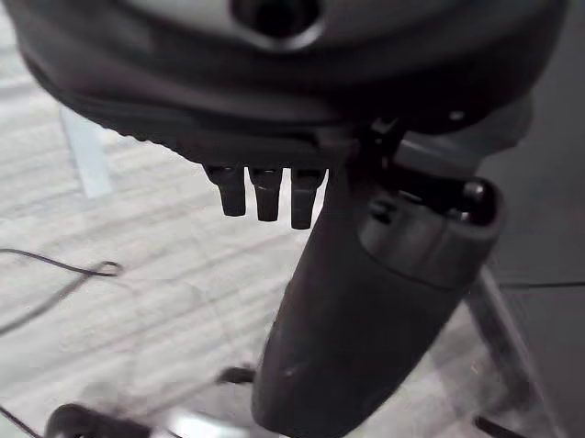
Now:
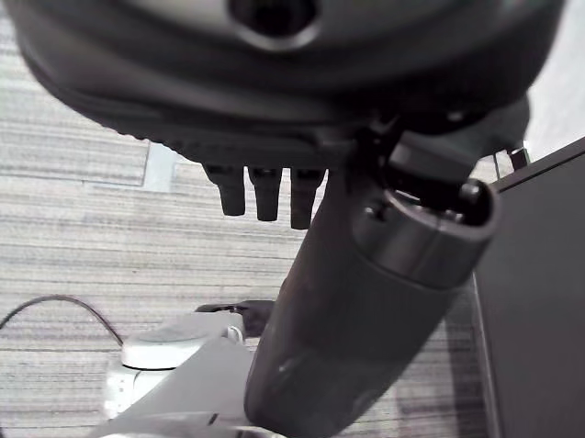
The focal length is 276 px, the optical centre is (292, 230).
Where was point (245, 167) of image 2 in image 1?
on the gripper
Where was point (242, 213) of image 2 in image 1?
on the gripper
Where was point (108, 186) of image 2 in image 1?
moved
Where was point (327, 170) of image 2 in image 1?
on the gripper
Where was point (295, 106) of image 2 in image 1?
on the gripper
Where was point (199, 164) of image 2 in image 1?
on the gripper
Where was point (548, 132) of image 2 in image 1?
out of view
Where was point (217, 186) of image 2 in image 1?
on the gripper
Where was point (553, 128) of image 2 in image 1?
out of view
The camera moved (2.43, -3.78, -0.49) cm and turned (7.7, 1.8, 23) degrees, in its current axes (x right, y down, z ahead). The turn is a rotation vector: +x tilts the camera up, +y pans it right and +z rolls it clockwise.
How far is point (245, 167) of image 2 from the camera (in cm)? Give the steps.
Match in image 1: it moves with the camera, so can't triangulate
Estimated depth ≈ 6.7 cm
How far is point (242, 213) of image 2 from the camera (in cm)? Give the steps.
Match in image 1: it moves with the camera, so can't triangulate
Estimated depth ≈ 6.5 cm
